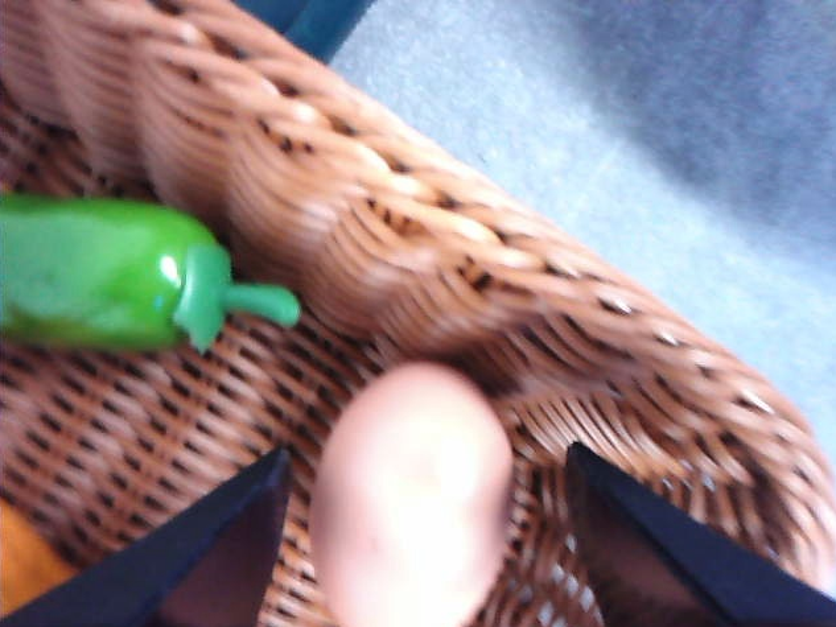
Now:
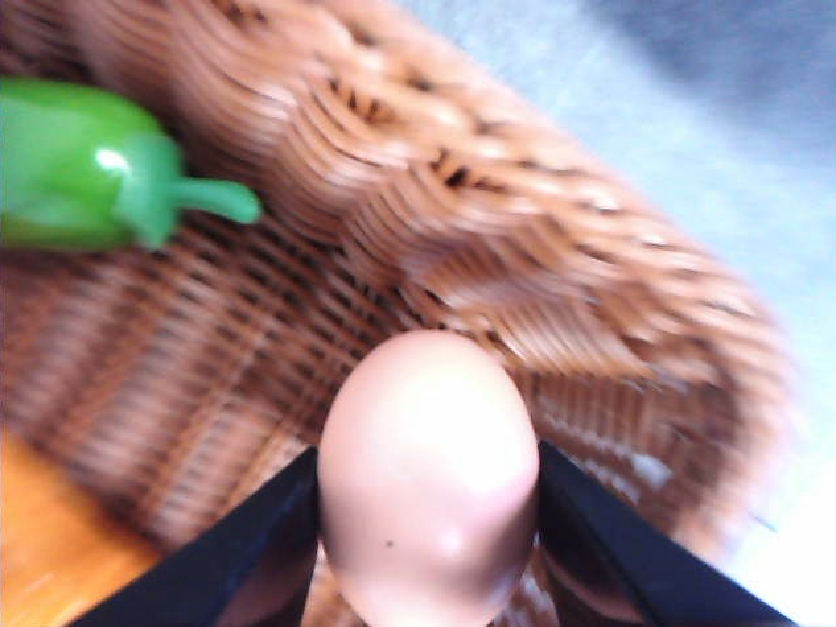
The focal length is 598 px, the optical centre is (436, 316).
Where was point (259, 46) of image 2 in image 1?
[306, 172]
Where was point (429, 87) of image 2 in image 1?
[455, 206]
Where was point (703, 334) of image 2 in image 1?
[727, 431]
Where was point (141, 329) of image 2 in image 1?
[180, 424]
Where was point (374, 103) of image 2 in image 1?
[406, 219]
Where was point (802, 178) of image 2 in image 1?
[816, 273]
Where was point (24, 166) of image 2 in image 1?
[90, 276]
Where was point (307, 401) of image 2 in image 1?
hidden
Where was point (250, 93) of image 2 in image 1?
[296, 209]
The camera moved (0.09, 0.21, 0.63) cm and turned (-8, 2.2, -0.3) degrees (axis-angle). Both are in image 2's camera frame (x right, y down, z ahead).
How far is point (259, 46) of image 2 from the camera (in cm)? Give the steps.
Match in image 1: (306, 172)
Lens distortion: small
Without the rotation = (306, 172) rotated by (8, -2.2, 0.3) degrees = (276, 77)
Shift in y = 77 - 46 = 31 px
Pixels from centre = 77 - 316 = -239 px
Depth = (focal length × move down - pixels from centre × move ahead) / shift = (598 × 0.21 - (-239) × 0.63) / 31 = (125.58 - (-150.57)) / 31 = 276.15 / 31 = 8.9 cm
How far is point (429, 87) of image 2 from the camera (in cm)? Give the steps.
Match in image 1: (455, 206)
Lens distortion: small
Without the rotation = (455, 206) rotated by (8, -2.2, 0.3) degrees = (433, 117)
Shift in y = 117 - 87 = 30 px
Pixels from centre = 117 - 316 = -199 px
Depth = (focal length × move down - pixels from centre × move ahead) / shift = (598 × 0.21 - (-199) × 0.63) / 30 = (125.58 - (-125.37)) / 30 = 250.95 / 30 = 8.4 cm
